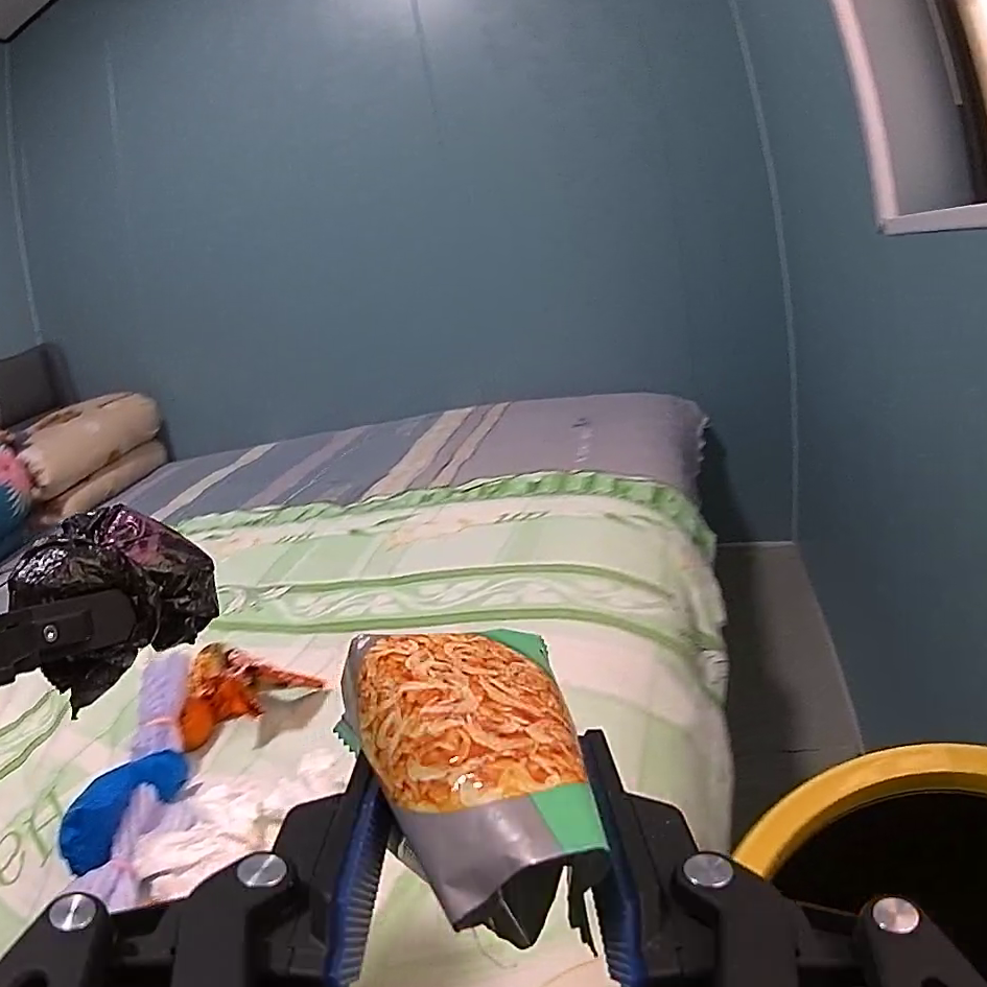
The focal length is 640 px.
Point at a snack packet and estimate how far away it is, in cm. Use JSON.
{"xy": [472, 743], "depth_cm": 9.7}
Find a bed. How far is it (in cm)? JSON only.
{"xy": [488, 576], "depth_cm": 65.8}
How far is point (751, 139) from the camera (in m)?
1.251
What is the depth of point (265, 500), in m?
1.336
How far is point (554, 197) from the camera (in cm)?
147.6
